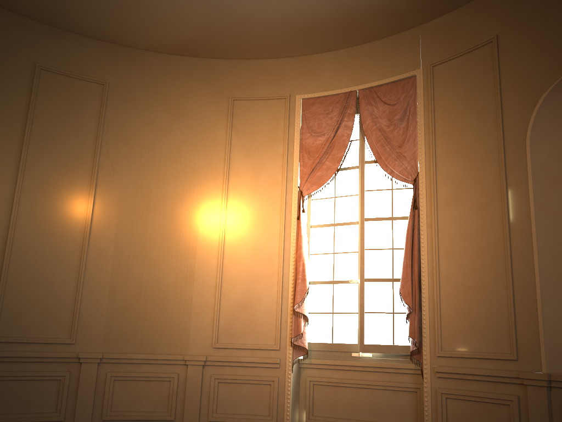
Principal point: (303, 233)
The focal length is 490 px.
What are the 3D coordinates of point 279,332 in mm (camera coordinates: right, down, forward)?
(-247, 998, 4929)

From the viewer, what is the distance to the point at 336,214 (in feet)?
17.3

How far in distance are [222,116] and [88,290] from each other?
237cm

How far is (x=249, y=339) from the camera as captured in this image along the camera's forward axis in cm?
499

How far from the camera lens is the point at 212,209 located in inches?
209

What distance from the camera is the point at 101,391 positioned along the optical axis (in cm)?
476

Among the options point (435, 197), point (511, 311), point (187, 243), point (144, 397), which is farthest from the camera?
point (187, 243)

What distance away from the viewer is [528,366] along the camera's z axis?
3673mm

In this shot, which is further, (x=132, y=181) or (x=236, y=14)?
(x=132, y=181)

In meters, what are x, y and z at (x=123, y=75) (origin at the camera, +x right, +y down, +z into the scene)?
(-2.01, -1.77, 5.45)

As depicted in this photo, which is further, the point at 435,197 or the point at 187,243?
the point at 187,243

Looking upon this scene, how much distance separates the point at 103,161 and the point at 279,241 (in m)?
2.07

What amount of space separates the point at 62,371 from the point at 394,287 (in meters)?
3.31

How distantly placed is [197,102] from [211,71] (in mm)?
429

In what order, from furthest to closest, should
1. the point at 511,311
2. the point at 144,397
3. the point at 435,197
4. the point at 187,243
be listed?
the point at 187,243 > the point at 144,397 > the point at 435,197 > the point at 511,311

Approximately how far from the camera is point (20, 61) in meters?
4.97

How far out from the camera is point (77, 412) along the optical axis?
4614 millimetres

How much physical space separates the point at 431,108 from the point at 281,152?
1.66 metres

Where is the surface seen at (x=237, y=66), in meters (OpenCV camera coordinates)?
(-0.77, -1.95, 5.69)

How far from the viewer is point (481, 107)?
14.3 ft

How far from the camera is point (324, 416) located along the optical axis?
4.87 m

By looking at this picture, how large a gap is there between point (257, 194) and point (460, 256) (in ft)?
7.38

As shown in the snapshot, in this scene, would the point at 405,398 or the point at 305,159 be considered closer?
the point at 405,398
